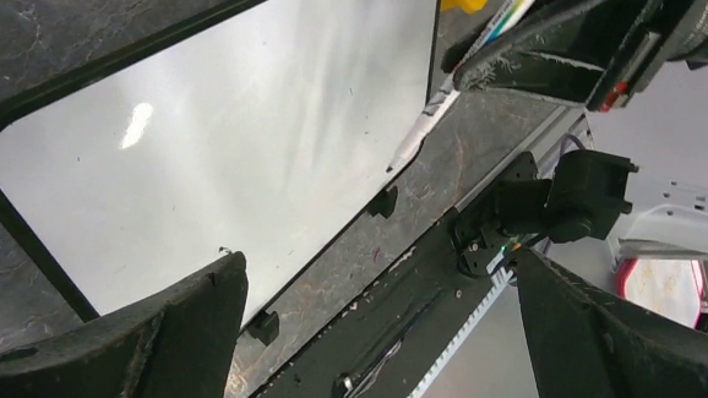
Input: To center the gripper on the whiteboard at pixel column 248, row 140, go left or right?
Output: Left
Input: How much reach is still needed along the approach axis to get level with the whiteboard at pixel column 248, row 140? No need to be exact. Spell it out.
Output: Ten centimetres
